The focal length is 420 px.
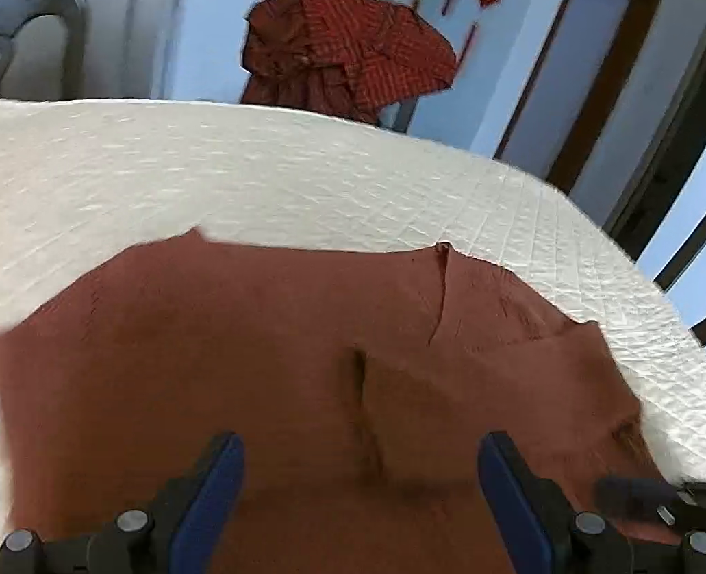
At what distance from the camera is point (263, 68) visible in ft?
2.75

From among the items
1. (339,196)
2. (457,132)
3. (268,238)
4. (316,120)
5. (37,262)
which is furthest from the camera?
(457,132)

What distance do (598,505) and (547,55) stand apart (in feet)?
8.55

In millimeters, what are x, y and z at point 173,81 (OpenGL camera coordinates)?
(-802, 942, -1615)

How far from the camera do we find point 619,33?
2.16 meters

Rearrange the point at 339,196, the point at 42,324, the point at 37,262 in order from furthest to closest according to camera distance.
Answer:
the point at 339,196, the point at 37,262, the point at 42,324

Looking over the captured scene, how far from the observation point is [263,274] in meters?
0.25

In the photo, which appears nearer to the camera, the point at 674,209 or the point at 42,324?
the point at 42,324

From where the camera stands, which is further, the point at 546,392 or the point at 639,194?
the point at 639,194

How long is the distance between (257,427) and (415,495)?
2.92 inches

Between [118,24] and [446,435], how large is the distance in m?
1.02

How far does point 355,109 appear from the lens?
890 millimetres

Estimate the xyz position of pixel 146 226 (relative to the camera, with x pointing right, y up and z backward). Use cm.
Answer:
(-14.4, 4.5, -26.8)

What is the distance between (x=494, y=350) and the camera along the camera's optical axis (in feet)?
0.84

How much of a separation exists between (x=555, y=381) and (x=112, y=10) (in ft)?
3.43

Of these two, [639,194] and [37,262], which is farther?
[639,194]

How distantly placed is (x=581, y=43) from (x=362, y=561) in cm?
313.9

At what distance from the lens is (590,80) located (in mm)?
2435

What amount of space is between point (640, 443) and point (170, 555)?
29.0 centimetres

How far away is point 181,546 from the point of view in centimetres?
6.3

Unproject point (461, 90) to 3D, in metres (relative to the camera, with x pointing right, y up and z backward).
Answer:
(0.671, 1.240, -2.377)

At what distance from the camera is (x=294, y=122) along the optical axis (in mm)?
515

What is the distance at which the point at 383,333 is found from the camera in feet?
0.79
